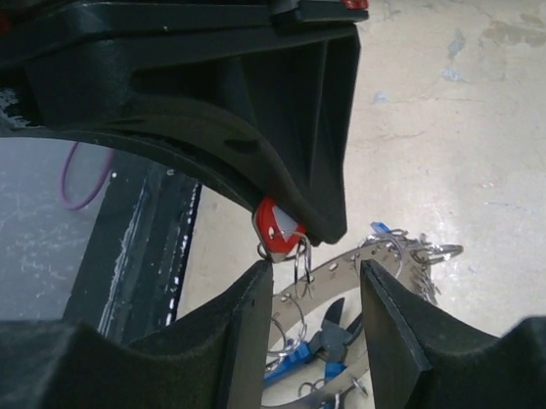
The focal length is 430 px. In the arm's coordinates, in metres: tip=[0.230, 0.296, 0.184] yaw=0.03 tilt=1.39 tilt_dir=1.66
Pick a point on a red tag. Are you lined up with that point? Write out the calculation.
Red tag: pixel (274, 223)
Where the gripper would land, going straight down: (316, 255)
Error right in the picture ≈ -0.010 m
Error up in the picture ≈ 0.005 m
Picture right, in the arm's axes = (cos(yaw), sin(yaw)) = (cos(0.03), sin(0.03)) = (1.000, 0.030)
Picture up, in the arm's axes = (-sin(yaw), cos(yaw)) = (-0.030, 1.000)
Move = error right × picture right + error up × picture up = -0.010 × (1.000, 0.030) + 0.005 × (-0.030, 1.000) = (-0.010, 0.005) m
Target = tip + move = (0.230, 0.296) + (-0.010, 0.005) = (0.220, 0.301) m
Length of the move = √((-0.010)² + 0.005²) = 0.011 m
Lined up (within 0.02 m)? 0.011 < 0.02, so yes
